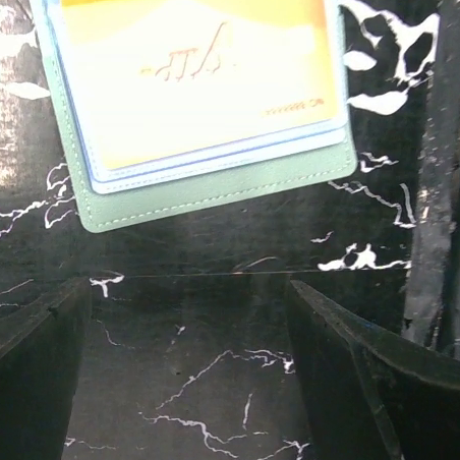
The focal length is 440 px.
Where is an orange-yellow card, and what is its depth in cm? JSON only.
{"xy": [202, 64], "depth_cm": 14.7}
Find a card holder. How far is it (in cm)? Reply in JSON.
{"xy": [252, 172], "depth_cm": 15.8}
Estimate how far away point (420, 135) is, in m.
0.18
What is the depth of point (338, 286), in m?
0.18
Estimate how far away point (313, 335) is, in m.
0.12
